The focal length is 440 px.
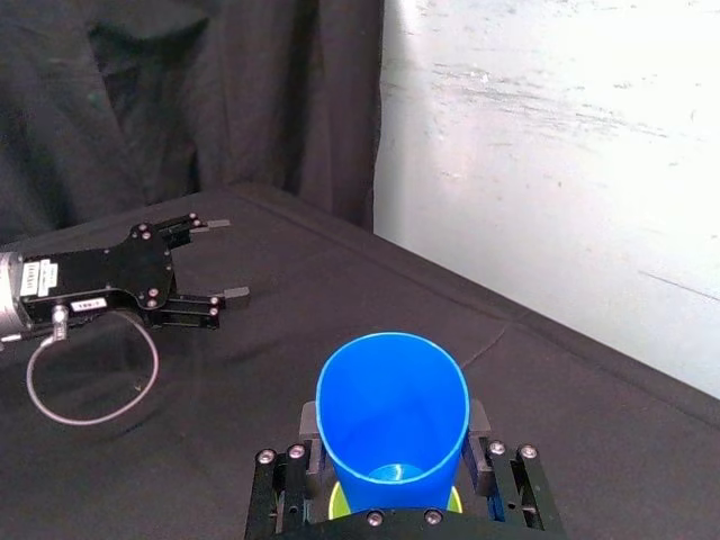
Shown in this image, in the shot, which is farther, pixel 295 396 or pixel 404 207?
pixel 404 207

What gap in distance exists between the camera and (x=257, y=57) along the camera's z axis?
73.0 cm

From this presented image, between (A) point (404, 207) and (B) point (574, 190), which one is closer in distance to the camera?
(B) point (574, 190)

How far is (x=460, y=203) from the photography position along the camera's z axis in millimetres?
847

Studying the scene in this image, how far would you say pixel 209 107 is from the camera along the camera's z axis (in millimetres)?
752

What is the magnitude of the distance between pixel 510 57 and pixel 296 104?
0.373 m

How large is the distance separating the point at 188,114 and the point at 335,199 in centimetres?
31.3

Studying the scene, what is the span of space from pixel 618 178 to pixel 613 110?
0.298 feet

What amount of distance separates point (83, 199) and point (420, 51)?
0.621 metres

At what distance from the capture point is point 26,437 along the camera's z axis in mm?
349

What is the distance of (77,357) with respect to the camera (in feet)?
1.401

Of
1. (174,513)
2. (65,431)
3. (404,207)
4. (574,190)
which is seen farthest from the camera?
(404,207)

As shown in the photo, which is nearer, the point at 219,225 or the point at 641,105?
the point at 219,225

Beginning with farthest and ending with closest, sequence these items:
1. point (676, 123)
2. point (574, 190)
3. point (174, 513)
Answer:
point (574, 190) > point (676, 123) > point (174, 513)

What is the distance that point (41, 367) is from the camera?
1.364 ft

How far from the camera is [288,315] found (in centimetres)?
48.1

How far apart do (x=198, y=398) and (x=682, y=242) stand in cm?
61.6

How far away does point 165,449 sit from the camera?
0.338 meters

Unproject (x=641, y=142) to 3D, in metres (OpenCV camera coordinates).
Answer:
(0.364, -0.177, 0.575)

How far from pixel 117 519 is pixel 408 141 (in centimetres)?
78.4

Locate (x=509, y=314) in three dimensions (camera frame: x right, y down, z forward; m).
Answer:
(0.155, 0.040, 0.474)

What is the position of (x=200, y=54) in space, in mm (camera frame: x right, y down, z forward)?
(-260, -355, 701)

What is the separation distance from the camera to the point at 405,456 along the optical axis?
211 millimetres
